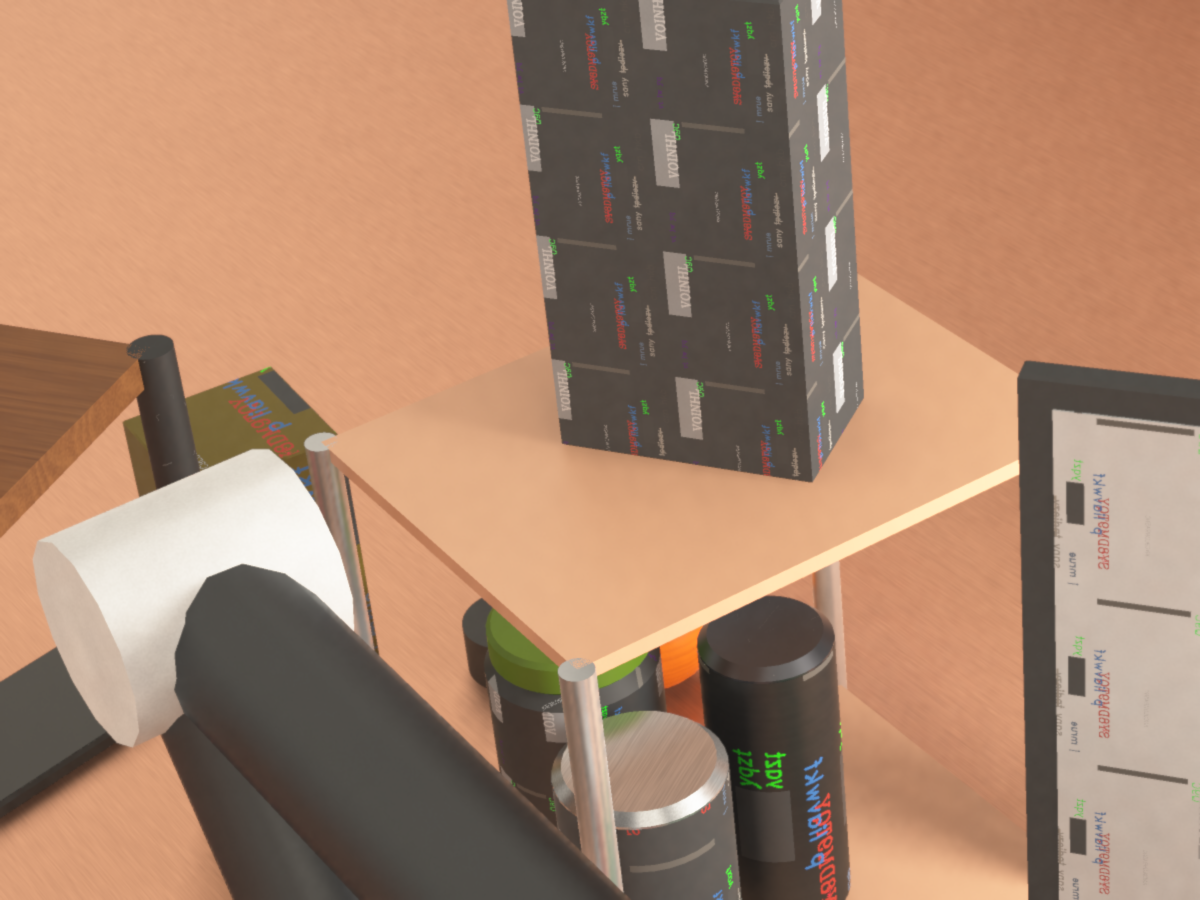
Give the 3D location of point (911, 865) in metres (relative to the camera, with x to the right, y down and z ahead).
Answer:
(0.128, 0.170, 1.208)

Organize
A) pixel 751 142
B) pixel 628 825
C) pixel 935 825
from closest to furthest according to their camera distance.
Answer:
pixel 751 142 → pixel 628 825 → pixel 935 825

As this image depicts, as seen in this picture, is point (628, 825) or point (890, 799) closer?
point (628, 825)

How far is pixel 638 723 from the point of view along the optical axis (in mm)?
1108

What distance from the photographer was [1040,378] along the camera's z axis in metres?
0.727

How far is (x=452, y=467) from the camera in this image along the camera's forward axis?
3.533 feet

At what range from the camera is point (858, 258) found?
5.353 feet

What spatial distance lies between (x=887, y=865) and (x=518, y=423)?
10.20 inches

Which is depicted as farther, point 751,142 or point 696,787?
point 696,787

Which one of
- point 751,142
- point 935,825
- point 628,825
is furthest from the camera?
point 935,825

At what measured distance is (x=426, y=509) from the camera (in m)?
1.056

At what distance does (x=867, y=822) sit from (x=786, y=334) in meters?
0.297

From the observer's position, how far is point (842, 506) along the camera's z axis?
103.2 centimetres

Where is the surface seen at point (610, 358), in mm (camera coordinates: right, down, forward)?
(4, -33, 1050)

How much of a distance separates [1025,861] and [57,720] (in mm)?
445

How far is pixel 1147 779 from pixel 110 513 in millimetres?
302

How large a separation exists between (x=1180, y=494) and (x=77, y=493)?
883 millimetres

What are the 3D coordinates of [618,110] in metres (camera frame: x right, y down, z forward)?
(0.006, -0.114, 0.990)

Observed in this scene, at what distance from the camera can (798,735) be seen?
112.5 cm

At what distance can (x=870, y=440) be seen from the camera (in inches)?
41.94

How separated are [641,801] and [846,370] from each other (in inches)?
6.82

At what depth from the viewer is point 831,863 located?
1169 mm
